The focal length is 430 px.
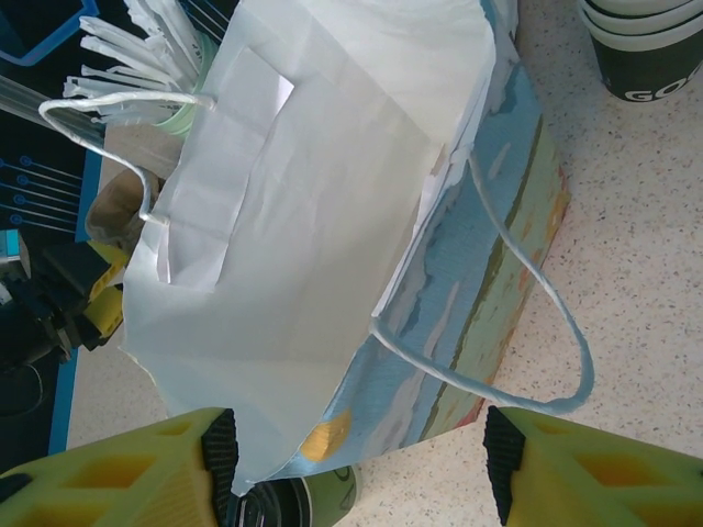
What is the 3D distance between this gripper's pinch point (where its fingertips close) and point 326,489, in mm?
304

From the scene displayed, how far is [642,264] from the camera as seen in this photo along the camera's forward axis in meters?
0.326

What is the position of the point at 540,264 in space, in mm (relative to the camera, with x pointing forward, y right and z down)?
(353, 155, -3)

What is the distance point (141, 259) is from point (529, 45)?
0.391 metres

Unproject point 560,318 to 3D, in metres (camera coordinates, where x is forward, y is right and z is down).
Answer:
(0.350, 0.170, 0.042)

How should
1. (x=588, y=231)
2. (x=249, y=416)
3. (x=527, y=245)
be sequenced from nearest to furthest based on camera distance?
(x=249, y=416), (x=527, y=245), (x=588, y=231)

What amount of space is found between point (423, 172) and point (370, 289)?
112 millimetres

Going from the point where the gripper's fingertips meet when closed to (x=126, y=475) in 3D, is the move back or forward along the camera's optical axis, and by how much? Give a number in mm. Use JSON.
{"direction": "back", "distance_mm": 20}

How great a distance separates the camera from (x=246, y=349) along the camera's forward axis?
0.260 meters

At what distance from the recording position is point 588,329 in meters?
0.337

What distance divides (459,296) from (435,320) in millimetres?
24

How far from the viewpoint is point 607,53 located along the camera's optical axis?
289 mm

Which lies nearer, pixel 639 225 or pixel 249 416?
pixel 249 416

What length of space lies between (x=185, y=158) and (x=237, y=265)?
0.069 meters

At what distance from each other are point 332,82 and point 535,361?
0.268 m

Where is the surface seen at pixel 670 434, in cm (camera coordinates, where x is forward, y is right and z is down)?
(29.8, 22.3, 11.7)

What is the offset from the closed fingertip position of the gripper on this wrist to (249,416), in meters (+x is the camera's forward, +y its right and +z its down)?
(0.116, -0.052, 0.038)

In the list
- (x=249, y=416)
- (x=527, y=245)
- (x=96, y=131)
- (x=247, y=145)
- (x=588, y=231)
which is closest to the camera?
(x=249, y=416)

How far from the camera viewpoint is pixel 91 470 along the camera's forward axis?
6.9 cm

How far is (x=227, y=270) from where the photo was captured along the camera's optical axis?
25.4 cm

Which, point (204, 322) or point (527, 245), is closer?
point (204, 322)

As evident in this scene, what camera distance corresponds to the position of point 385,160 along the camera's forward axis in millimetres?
334

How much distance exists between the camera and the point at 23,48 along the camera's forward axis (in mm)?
664

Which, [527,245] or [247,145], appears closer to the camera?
[247,145]

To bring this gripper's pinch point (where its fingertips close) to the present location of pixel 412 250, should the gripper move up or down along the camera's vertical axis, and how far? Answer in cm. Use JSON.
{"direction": "up", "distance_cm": 4.1}

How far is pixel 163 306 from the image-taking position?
0.228 metres

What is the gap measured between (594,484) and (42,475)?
8.1 cm
